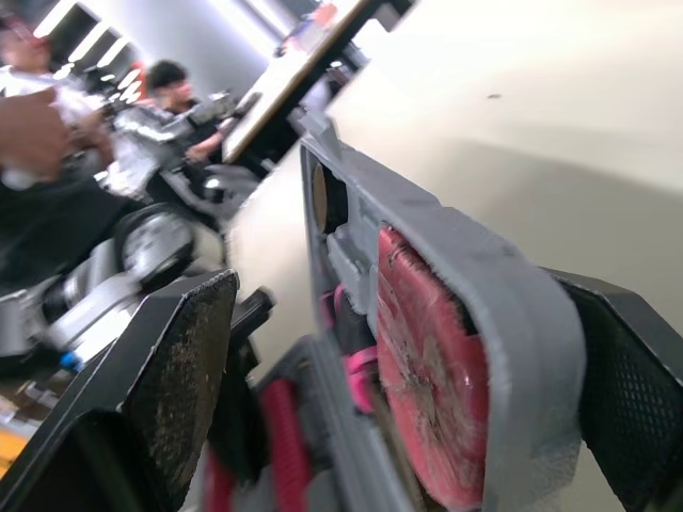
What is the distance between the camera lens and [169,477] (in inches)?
2.50

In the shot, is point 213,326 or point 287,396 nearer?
point 213,326

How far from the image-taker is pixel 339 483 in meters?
0.183

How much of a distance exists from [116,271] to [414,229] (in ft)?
0.838

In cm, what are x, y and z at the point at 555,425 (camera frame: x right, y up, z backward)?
(3.4, -2.6, -6.5)

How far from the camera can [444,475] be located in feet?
0.261

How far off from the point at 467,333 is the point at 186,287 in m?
0.051

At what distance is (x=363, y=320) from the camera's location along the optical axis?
0.580 feet

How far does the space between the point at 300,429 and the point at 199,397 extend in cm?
16.7

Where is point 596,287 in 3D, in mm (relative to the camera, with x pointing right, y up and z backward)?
(43, -5, -70)

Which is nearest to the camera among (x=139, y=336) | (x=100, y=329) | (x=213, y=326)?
(x=139, y=336)

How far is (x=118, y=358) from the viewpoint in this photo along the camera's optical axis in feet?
0.196

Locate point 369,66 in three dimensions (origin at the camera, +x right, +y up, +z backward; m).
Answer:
(0.045, 0.315, -0.681)

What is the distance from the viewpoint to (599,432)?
68mm

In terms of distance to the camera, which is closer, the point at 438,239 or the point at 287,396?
the point at 438,239

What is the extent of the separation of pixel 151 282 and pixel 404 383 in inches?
8.43

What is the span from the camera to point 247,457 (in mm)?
226

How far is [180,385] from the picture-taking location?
67mm

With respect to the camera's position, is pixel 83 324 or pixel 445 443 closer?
pixel 445 443

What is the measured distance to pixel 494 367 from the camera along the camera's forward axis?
0.060m

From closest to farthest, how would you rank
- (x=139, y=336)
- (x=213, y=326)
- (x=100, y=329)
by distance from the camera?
(x=139, y=336), (x=213, y=326), (x=100, y=329)

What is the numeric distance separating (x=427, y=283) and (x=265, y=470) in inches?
7.70
